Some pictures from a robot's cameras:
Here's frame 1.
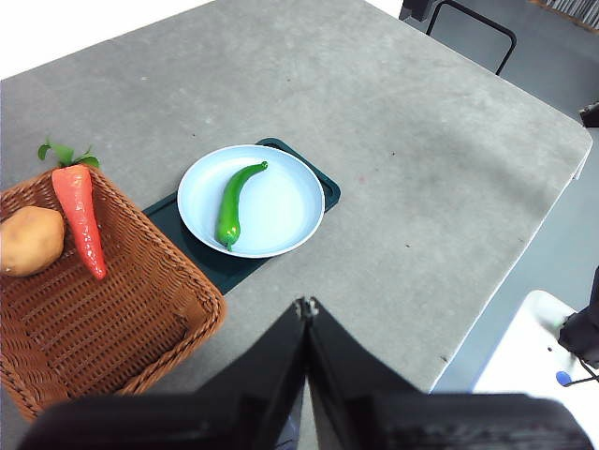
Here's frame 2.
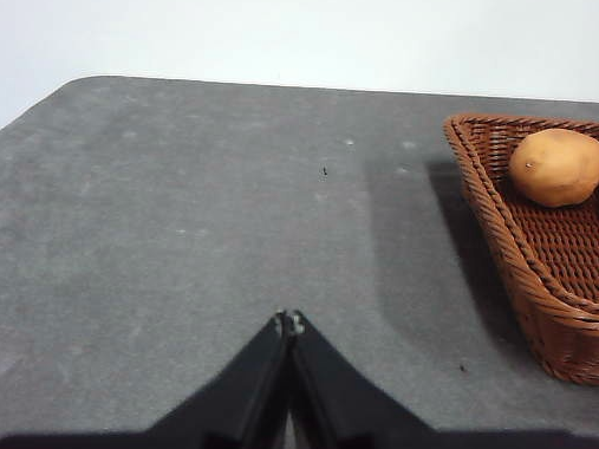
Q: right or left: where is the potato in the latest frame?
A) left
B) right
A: B
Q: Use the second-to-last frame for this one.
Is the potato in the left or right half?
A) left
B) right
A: A
